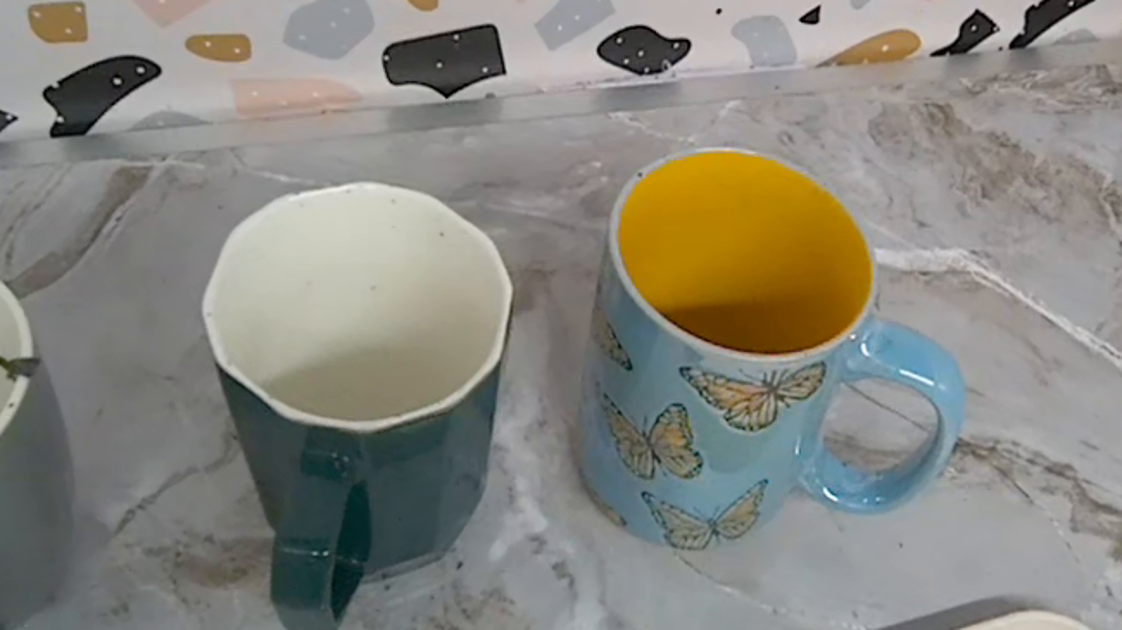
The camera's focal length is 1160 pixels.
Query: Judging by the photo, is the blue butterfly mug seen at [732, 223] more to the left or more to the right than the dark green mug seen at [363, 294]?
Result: Right
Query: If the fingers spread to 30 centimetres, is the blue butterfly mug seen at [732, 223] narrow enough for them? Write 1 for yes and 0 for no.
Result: 1
